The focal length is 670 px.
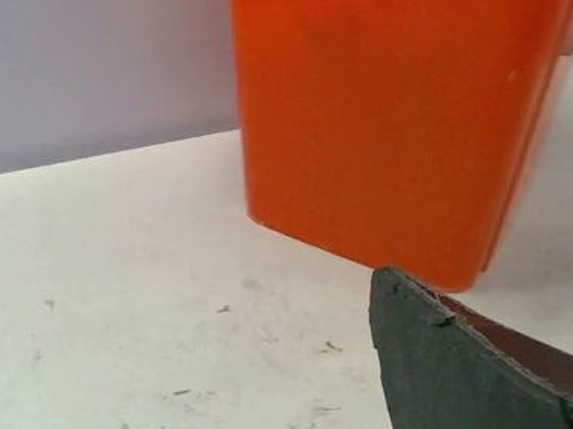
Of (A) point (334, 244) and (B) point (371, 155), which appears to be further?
(A) point (334, 244)

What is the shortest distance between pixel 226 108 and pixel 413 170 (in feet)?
1.06

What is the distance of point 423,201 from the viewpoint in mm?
553

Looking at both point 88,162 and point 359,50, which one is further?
point 88,162

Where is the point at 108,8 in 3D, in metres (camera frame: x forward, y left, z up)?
(0.672, 0.184, 0.215)

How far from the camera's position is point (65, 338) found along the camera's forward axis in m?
0.54

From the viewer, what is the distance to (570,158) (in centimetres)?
77.2

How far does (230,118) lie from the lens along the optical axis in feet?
2.65

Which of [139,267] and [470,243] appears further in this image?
[139,267]

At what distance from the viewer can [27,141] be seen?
0.72 meters

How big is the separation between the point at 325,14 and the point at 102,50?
30.4 cm

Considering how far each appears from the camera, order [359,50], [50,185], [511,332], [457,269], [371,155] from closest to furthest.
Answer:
1. [511,332]
2. [359,50]
3. [371,155]
4. [457,269]
5. [50,185]

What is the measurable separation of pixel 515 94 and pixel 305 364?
0.819 feet

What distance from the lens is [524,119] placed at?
491 millimetres

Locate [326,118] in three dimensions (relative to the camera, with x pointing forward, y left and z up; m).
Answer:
(0.548, -0.031, 0.078)

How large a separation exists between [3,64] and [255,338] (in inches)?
15.29

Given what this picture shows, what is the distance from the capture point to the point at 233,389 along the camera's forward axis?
1.677ft

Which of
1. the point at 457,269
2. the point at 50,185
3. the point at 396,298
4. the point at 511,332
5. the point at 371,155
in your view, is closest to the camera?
the point at 511,332

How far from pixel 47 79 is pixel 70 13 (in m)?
0.08

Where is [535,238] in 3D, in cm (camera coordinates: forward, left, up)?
(66.3, -23.0, -2.2)

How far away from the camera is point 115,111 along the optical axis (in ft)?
2.44

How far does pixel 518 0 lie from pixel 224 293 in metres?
0.32

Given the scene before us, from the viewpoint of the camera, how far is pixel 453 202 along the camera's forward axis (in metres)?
0.54
